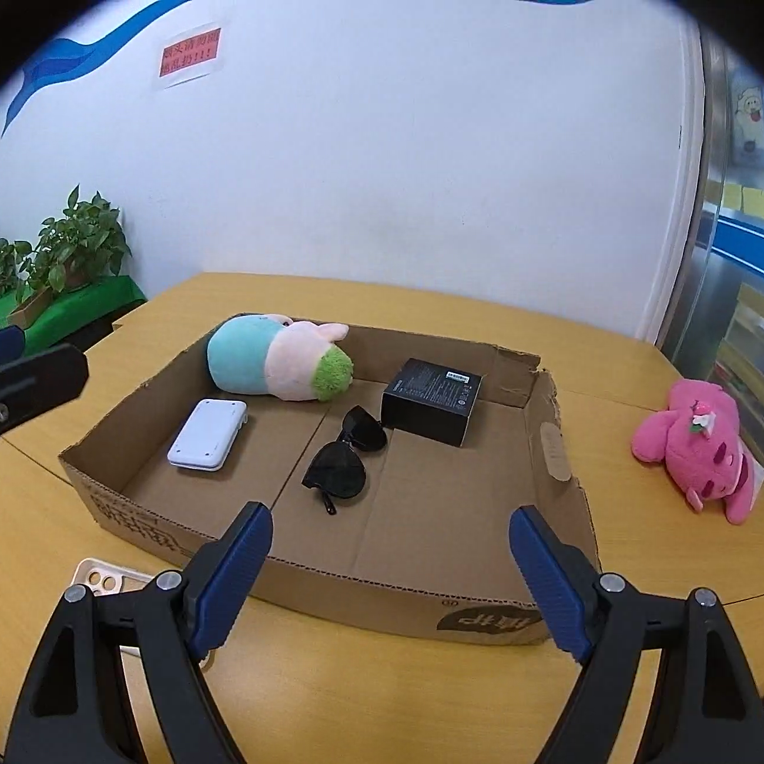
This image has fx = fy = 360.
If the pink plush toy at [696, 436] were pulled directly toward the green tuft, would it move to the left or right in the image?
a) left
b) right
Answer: a) left
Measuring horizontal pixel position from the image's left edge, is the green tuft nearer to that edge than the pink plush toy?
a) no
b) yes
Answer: b) yes
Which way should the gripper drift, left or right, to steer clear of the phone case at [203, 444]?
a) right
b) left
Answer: a) right
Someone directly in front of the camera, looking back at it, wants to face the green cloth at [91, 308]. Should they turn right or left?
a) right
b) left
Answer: a) right
